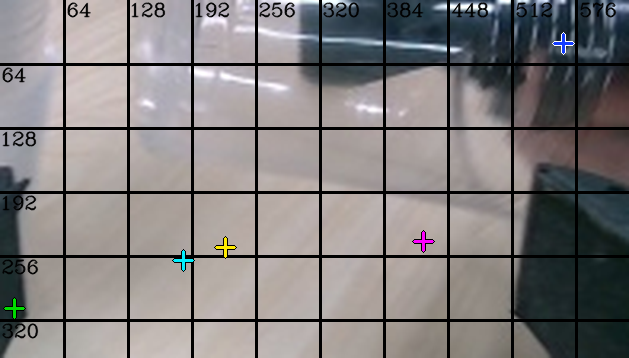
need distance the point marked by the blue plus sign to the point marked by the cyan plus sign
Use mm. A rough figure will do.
185 mm
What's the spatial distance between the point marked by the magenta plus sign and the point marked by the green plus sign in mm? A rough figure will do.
287 mm
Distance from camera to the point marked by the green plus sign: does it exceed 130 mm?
No
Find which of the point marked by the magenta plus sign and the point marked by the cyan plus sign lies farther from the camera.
The point marked by the magenta plus sign
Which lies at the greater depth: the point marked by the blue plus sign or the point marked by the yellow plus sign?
The point marked by the yellow plus sign
